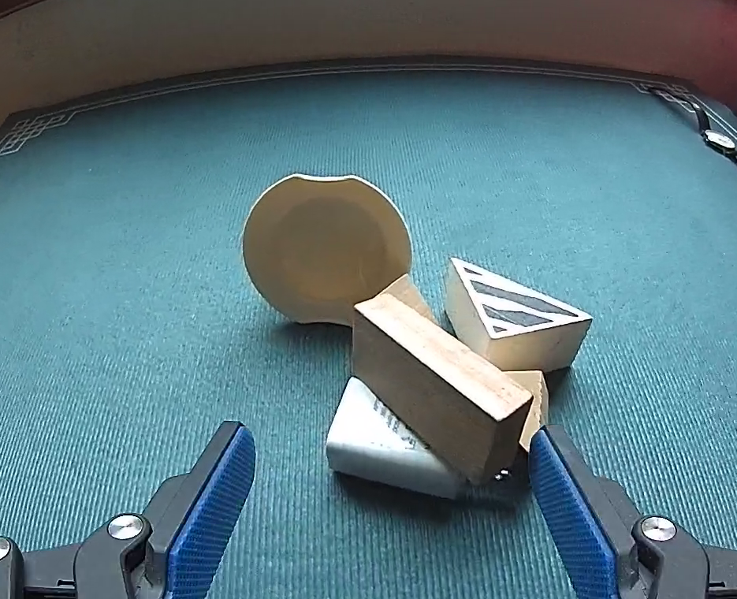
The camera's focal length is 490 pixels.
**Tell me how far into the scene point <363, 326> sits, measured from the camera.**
Maybe 14.6 cm.

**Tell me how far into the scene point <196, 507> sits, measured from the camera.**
Maybe 8.2 cm.

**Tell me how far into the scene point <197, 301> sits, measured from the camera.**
Maybe 21.3 cm.

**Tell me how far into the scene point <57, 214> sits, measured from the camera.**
Maybe 26.9 cm.

